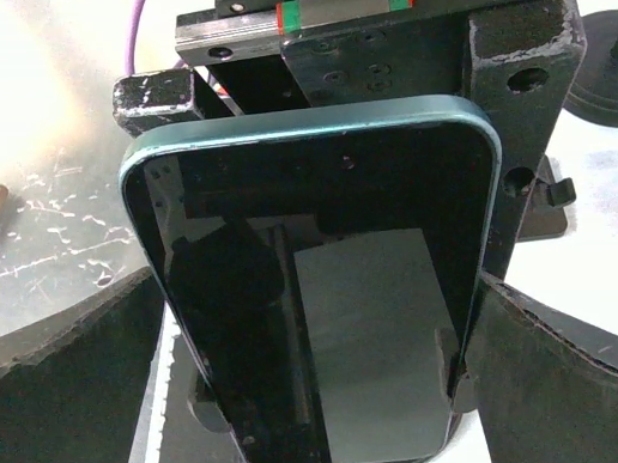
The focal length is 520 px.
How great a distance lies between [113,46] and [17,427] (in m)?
0.55

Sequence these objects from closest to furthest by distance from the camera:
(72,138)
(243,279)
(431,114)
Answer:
1. (431,114)
2. (243,279)
3. (72,138)

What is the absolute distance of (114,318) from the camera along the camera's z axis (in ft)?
0.37

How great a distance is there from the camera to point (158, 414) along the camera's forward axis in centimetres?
36.9

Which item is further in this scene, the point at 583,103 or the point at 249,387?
the point at 583,103

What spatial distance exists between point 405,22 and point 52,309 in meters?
0.41

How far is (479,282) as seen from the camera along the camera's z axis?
126mm

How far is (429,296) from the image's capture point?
0.385 ft

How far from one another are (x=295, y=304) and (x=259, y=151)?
43 mm

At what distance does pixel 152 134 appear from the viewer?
0.307ft

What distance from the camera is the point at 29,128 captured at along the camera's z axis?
1.703 ft

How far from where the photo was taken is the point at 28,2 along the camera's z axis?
61.5cm

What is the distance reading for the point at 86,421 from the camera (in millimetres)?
100

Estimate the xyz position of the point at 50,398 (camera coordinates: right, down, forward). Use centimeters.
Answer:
(-4.4, 2.8, 8.7)

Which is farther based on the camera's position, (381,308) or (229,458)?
(229,458)

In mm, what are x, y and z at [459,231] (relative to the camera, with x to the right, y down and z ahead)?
(30, 0, 104)

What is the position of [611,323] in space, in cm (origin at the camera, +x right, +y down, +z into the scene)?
(19.8, 6.0, 33.7)

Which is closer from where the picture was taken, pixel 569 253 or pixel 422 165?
pixel 422 165

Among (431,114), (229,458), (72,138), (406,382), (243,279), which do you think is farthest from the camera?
(72,138)

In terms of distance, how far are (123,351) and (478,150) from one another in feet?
0.29

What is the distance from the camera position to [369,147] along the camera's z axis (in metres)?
0.09

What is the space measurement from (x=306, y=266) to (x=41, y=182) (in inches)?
17.92
